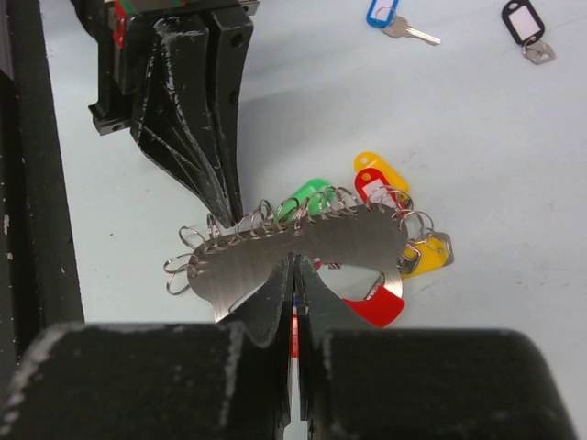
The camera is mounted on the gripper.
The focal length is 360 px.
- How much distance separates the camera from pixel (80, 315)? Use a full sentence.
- Measured from the camera, pixel (80, 315) is 239 mm away.
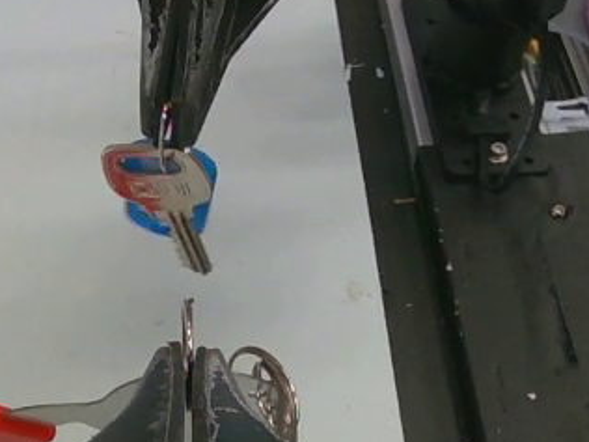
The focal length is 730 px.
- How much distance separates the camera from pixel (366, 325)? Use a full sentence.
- Measured from the camera, pixel (366, 325) is 440 mm away.
